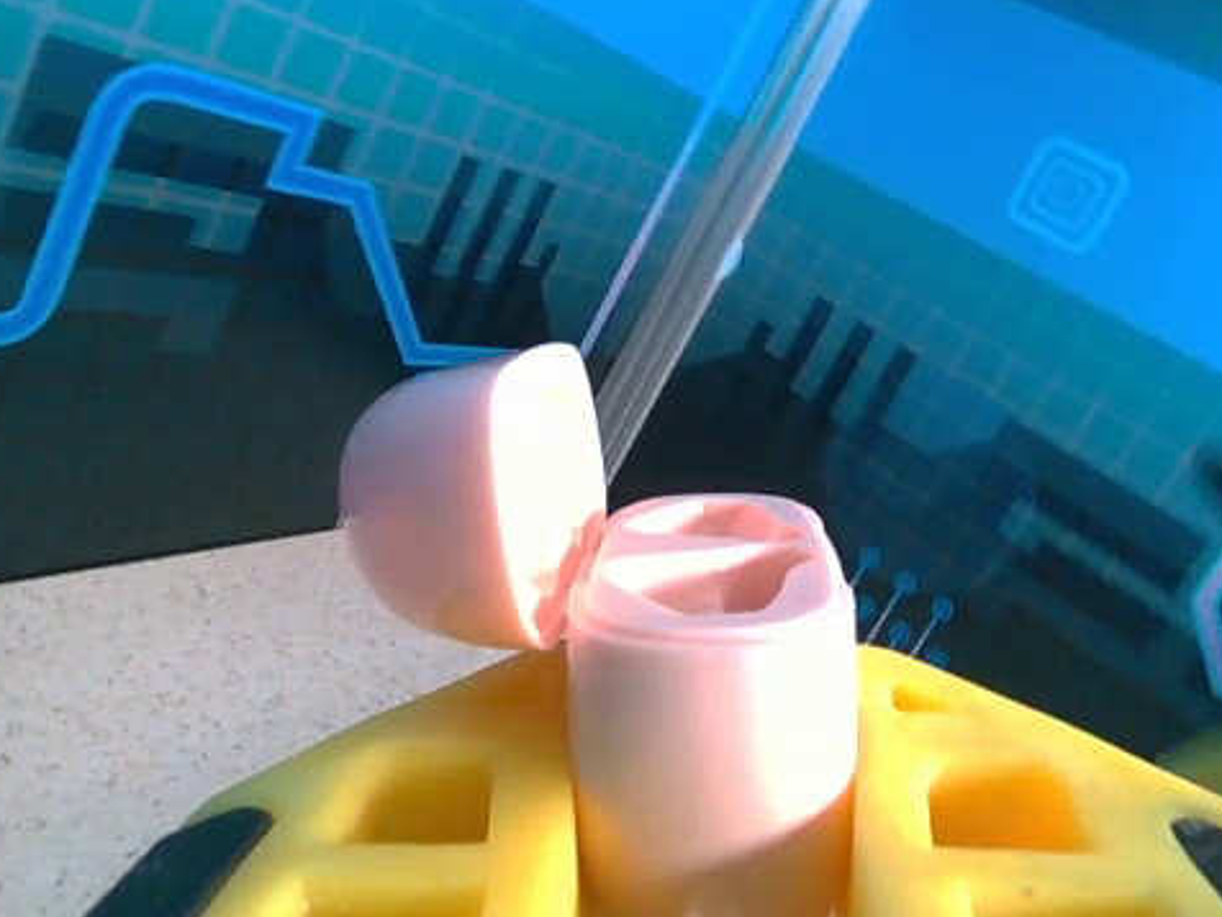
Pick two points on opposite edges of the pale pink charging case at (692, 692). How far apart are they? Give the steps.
True span ≈ 4.6 cm
Edge pixels: (466, 369), (836, 897)
Span in pixels = √((836 − 466)² + (897 − 369)²) = 645 px
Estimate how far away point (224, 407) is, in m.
0.593
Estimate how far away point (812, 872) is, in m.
0.064
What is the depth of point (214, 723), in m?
0.513
